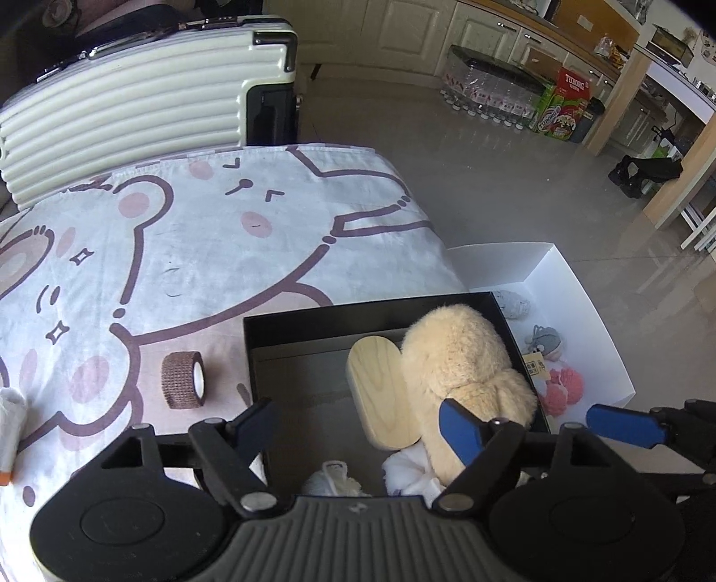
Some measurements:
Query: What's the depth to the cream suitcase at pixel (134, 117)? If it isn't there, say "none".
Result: 31.8 centimetres.
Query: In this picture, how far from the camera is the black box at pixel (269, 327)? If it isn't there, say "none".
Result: 24.8 centimetres.
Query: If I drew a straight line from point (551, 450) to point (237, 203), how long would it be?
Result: 36.6 centimetres.
